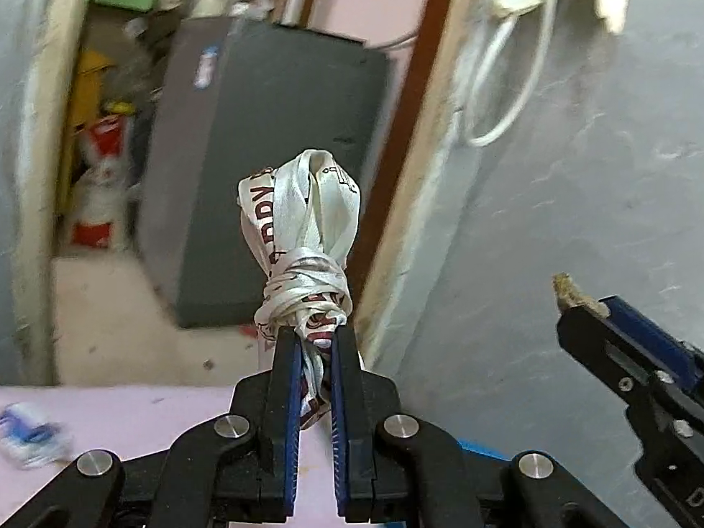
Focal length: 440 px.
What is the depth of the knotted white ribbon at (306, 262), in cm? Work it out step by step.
Actual size ≈ 8.2 cm
Edge pixels: (294, 159), (324, 411)
Apparent size = √((324 - 294)² + (411 - 159)²) = 254 px
Distance from the camera = focal length × actual size / apparent size = 440 × 8.2 / 254 = 14.2 cm
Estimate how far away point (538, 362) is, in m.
0.735
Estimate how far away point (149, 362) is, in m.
1.024
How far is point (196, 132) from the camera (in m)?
1.064
